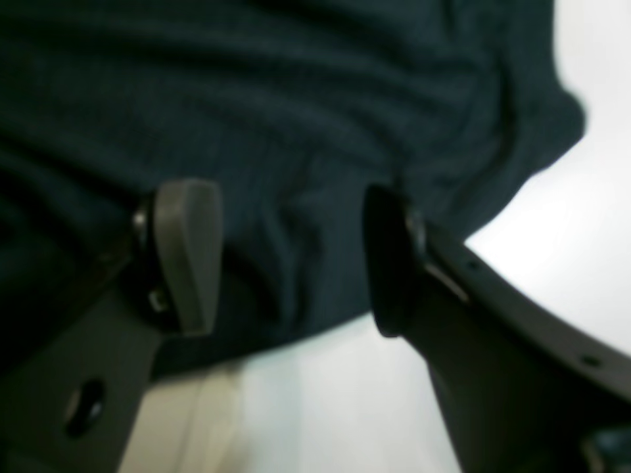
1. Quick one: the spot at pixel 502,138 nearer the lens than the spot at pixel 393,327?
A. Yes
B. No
B.
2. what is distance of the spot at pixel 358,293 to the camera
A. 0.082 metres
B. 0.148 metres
B.
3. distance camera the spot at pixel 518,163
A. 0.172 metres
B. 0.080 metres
A.
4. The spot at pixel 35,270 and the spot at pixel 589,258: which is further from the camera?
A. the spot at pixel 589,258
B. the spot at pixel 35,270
A.
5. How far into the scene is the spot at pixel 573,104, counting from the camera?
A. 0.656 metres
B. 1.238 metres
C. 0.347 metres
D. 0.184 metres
D.
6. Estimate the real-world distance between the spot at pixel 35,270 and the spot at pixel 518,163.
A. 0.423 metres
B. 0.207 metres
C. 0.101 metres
B.
